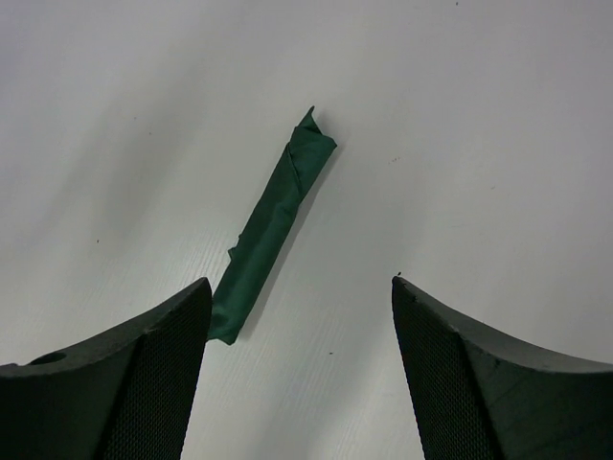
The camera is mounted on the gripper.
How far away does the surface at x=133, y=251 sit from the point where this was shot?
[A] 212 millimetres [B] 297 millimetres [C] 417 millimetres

[C] 417 millimetres

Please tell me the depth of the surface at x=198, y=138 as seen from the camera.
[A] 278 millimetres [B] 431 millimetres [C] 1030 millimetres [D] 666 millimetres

[B] 431 millimetres

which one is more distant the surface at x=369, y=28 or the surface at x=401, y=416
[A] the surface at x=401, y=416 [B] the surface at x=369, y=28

[B] the surface at x=369, y=28

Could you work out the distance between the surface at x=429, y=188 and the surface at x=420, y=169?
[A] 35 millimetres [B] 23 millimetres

[B] 23 millimetres

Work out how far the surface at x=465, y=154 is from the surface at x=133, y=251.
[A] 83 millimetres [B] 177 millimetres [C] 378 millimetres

[C] 378 millimetres

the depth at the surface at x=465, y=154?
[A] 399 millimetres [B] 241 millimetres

[A] 399 millimetres

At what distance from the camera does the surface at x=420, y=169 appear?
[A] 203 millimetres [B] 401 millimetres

[B] 401 millimetres

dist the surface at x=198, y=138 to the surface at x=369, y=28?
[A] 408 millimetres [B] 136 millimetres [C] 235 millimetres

[C] 235 millimetres

